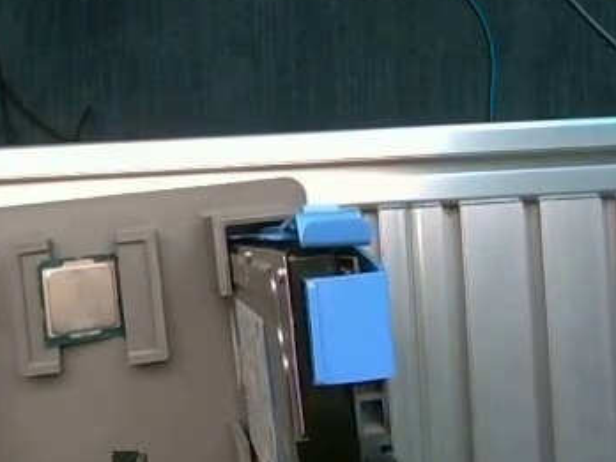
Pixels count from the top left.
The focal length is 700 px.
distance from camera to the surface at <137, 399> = 12 in
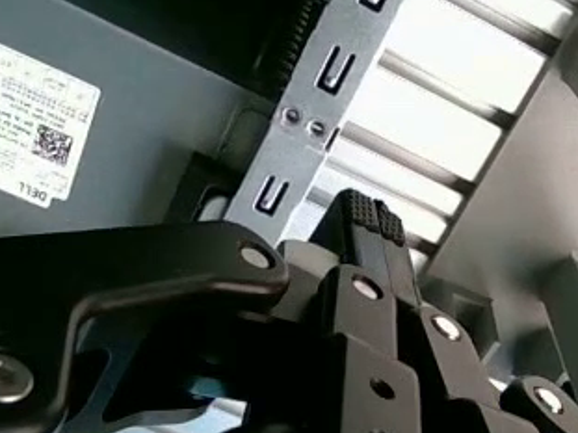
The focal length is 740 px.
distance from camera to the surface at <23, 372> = 3 in
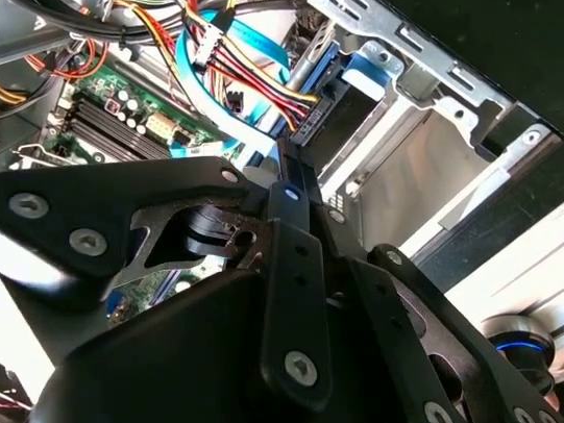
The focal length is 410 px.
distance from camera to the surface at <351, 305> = 4 in
